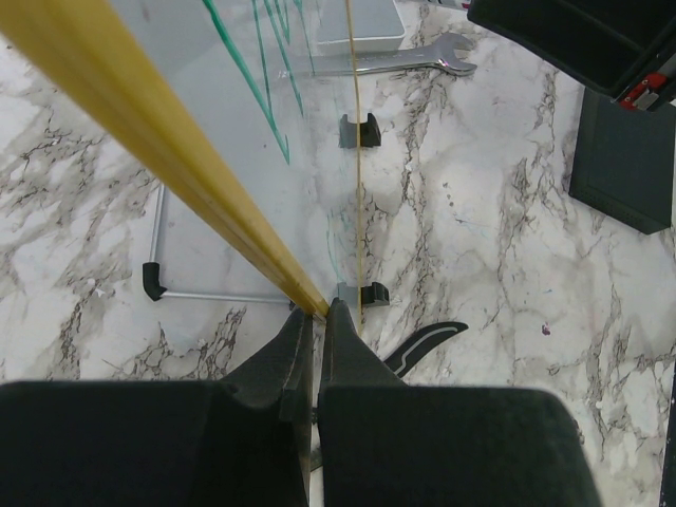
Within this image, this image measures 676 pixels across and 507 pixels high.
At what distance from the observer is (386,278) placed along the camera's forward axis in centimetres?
33.4

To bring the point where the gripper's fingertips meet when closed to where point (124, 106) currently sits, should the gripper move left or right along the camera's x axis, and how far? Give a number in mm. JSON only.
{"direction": "left", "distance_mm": 17}

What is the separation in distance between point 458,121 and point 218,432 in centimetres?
41.0

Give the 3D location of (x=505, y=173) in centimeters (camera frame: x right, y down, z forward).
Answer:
(15.8, -8.2, 39.8)

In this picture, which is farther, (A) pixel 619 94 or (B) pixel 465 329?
(B) pixel 465 329

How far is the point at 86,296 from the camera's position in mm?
273

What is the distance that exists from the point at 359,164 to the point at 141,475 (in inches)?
13.36

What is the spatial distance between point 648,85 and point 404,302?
206 mm

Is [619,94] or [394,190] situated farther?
[394,190]

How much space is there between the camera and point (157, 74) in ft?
0.158

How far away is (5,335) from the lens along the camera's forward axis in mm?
256

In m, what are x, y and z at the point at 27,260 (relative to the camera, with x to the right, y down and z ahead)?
(-0.207, 0.001, 0.270)

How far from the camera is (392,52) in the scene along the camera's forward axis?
396 millimetres

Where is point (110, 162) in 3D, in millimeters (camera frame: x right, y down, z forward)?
(-170, -71, 302)

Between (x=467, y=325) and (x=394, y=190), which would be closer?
(x=467, y=325)

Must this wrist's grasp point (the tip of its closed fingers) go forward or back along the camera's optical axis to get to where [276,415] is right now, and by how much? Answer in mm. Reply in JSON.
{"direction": "back", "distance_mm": 95}

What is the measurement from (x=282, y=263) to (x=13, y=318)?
260mm

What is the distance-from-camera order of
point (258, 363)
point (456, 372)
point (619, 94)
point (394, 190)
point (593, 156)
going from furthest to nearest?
point (593, 156)
point (394, 190)
point (456, 372)
point (619, 94)
point (258, 363)

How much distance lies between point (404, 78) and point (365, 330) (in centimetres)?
24.6

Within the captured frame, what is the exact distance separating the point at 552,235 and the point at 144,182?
0.360m

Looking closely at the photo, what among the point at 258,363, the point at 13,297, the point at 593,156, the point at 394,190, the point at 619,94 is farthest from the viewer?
the point at 593,156

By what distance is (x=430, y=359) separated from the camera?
1.063 ft

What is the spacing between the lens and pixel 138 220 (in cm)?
29.6

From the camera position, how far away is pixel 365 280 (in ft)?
1.079

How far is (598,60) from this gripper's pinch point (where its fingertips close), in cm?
17.5

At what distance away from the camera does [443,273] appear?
1.144 ft

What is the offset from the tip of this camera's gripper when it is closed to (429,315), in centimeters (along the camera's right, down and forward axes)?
(7.8, 2.7, 18.5)
